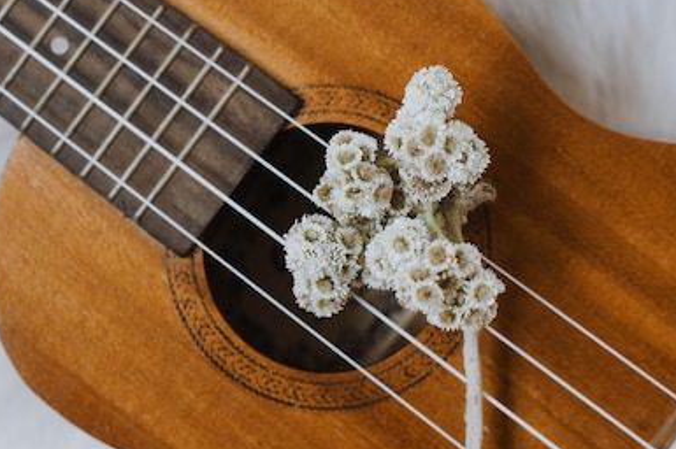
(1) If I drew a straight line from the edelweiss sprig at <401, 216> to the ukulele sound hole at <276, 276>, how long would it be, in mm?
Solution: 77 millimetres.
(2) depth of the ukulele sound hole
In mm, please.
Solution: 437 millimetres.
(3) what depth is the edelweiss sprig at <401, 216> at
In mm, please.
Solution: 365 millimetres.
(4) How far is it from the point at <478, 46> over to the point at <99, 339>, in mm?
Solution: 112 millimetres.
(5) Would you say the point at <99, 339> lies more than 770 millimetres from where the camera is? (yes/no)
Solution: No.
(6) what is distance of the point at <225, 106> to the camera
In mm, please.
Solution: 398 millimetres.
(7) How far is the point at <225, 106> to the point at <95, 176>, in mm?
Solution: 34 millimetres.
